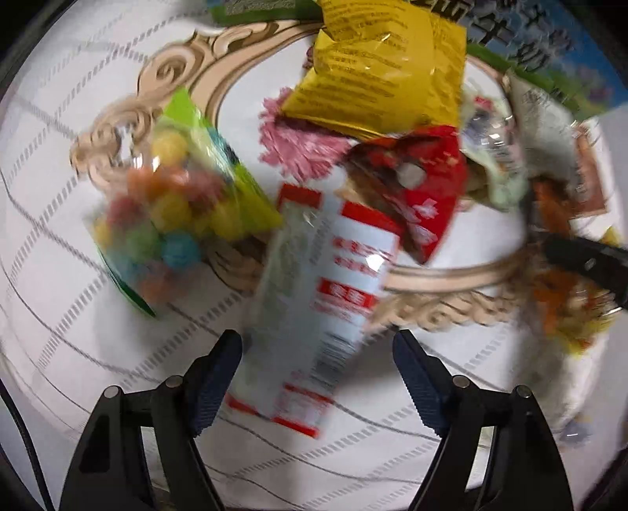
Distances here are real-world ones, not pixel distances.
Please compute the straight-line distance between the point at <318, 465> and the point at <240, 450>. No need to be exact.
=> 2 in.
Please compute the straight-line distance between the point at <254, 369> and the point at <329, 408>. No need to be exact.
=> 2 in.
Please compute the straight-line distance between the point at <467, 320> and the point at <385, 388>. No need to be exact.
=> 2 in.
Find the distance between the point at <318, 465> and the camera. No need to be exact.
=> 5 in.
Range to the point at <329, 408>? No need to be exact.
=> 5 in.
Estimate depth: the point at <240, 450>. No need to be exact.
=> 5 in.
